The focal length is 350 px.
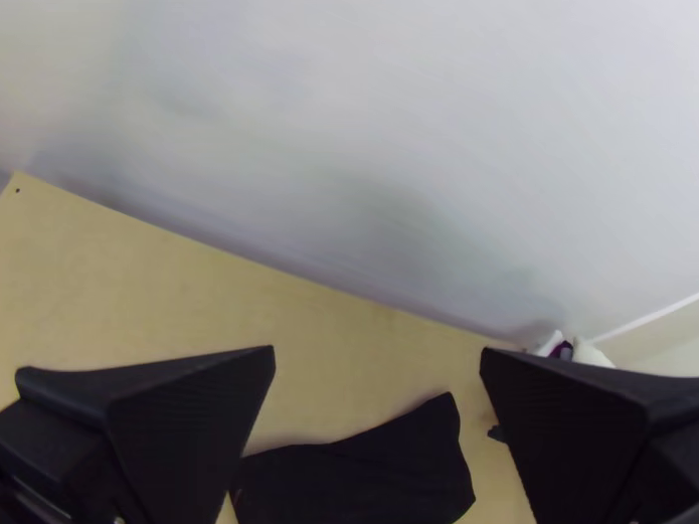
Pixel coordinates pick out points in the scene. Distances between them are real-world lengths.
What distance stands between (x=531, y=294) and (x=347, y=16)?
0.633 m

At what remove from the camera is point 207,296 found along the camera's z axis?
39.6cm

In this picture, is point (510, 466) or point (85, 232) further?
point (510, 466)

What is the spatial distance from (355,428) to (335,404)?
4.3 cm

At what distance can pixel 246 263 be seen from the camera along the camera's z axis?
1.461 feet

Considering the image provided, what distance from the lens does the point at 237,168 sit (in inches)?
16.16

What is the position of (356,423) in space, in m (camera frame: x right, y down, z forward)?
(0.007, 0.213, 0.423)

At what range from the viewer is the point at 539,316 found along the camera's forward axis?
75.1cm

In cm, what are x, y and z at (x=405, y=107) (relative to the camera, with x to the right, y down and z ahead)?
(5.6, -16.0, 32.9)

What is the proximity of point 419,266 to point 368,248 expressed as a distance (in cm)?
9.9

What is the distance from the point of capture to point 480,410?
1.805 ft

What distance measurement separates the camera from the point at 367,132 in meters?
0.361

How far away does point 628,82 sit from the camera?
241mm

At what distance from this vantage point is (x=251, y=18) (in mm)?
246

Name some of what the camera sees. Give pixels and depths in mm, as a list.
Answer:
- shirt (359, 474): 374 mm

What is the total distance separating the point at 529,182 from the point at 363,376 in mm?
346

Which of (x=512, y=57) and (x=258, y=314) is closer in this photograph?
(x=512, y=57)

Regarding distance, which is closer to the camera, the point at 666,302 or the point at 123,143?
the point at 123,143
